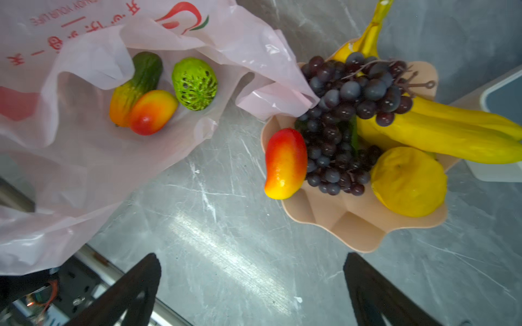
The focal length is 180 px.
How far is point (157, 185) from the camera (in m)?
0.315
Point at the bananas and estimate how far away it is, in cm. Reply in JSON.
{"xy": [441, 132], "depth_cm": 19.6}
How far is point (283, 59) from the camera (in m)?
0.190
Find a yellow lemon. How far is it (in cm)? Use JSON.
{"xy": [409, 182], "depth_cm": 19.9}
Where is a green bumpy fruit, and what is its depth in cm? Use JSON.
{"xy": [195, 82], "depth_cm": 26.5}
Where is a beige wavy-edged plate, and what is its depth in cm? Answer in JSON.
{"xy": [353, 225], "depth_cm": 24.5}
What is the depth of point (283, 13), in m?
0.330
